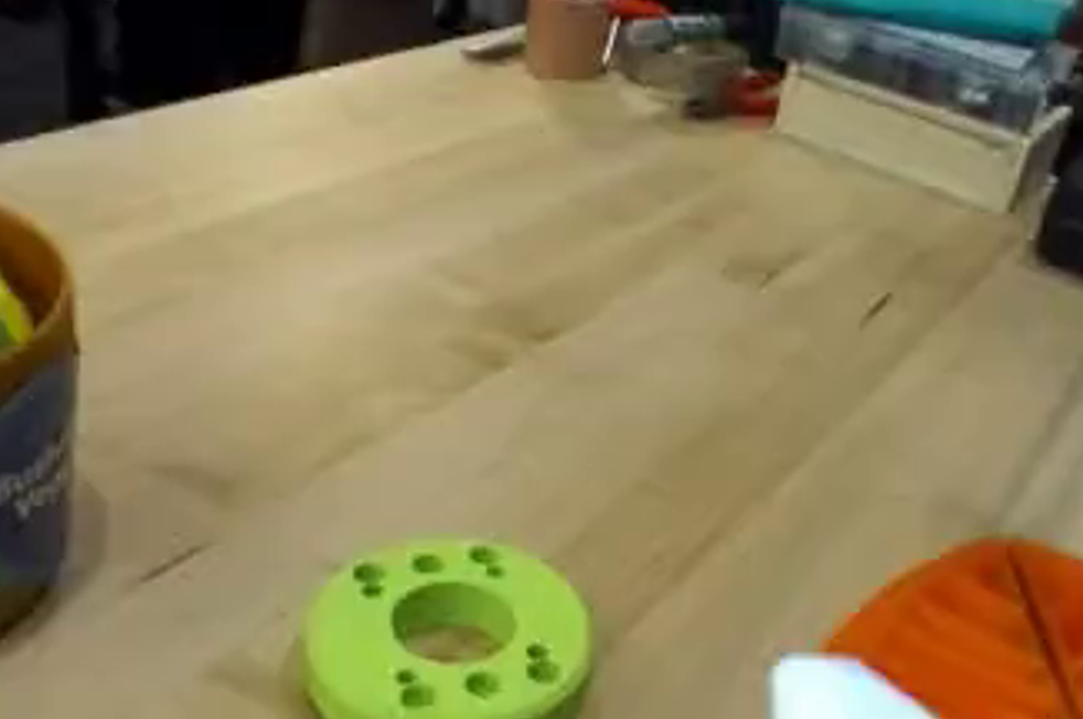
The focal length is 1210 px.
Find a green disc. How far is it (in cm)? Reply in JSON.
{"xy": [448, 627], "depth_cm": 37.9}
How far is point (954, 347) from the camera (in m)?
0.606
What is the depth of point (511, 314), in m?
0.549
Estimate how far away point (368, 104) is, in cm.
70.8
